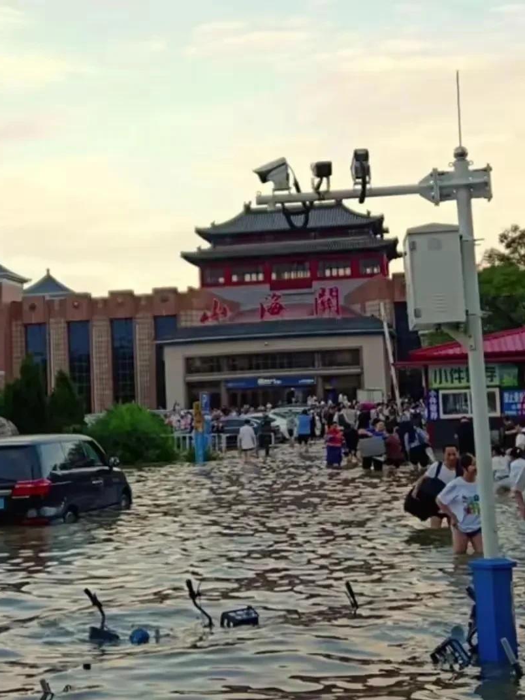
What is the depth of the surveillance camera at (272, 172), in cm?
914.8
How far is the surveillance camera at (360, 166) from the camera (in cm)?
875.8
